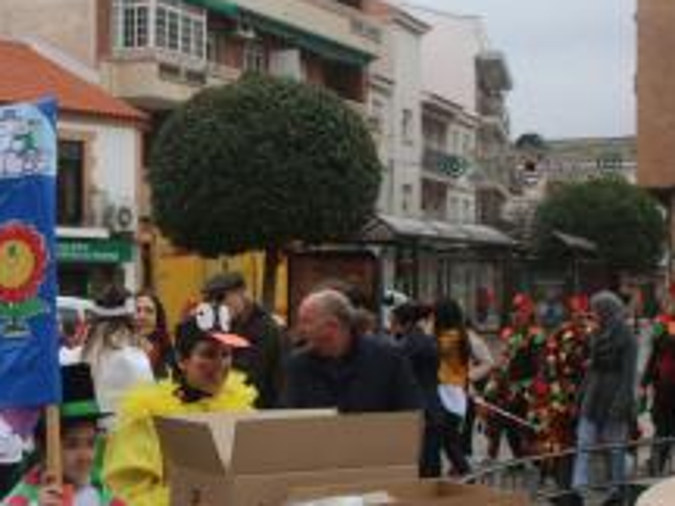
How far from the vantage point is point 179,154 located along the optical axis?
35.0m

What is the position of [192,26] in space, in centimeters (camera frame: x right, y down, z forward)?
(-420, -650, 4248)

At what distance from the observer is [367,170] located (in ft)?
120

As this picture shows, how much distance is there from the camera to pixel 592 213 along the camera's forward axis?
59.9 meters

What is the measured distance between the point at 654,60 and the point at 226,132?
71.5 feet

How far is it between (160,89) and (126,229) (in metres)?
4.24

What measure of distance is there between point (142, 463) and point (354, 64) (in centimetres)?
4892

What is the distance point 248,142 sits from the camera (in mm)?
34300

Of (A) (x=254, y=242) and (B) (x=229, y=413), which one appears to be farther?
(A) (x=254, y=242)

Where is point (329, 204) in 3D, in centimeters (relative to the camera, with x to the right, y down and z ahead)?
(-22, -114, 3532)

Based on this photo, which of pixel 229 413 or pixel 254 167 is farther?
pixel 254 167

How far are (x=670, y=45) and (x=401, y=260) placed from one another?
16914mm

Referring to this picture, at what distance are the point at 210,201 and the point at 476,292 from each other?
1486cm

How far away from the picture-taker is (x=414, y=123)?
2474 inches

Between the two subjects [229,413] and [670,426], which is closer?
[229,413]

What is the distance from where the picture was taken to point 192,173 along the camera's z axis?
34.5 metres

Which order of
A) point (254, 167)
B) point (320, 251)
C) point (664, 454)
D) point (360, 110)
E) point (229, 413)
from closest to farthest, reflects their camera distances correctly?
point (229, 413) < point (664, 454) < point (320, 251) < point (254, 167) < point (360, 110)

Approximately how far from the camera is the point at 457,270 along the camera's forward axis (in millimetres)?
46626

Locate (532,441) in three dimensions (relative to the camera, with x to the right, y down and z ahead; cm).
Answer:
(185, 183, 1439)

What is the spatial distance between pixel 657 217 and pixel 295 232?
28.6 m

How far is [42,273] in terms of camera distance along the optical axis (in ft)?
14.6

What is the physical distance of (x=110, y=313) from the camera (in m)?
8.18

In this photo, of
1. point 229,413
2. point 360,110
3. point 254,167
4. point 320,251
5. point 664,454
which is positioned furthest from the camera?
point 360,110
